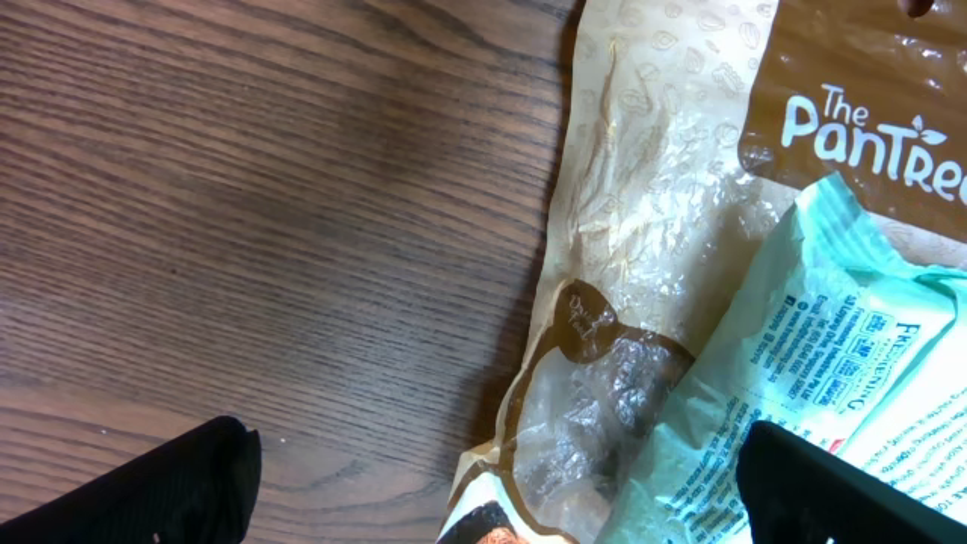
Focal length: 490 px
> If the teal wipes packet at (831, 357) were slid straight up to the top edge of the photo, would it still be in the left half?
no
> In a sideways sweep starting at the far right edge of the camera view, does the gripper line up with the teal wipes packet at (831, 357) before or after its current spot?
before
